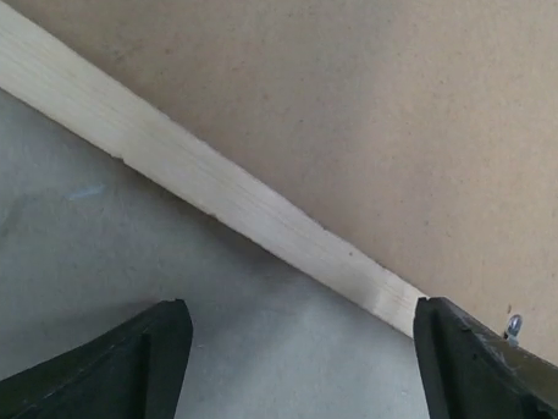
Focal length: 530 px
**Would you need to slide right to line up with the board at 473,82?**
Yes.

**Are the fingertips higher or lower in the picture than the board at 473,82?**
In the picture, the fingertips appear lower than the board at 473,82.

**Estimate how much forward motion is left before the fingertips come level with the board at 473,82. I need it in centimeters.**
Around 8.3 cm to go.

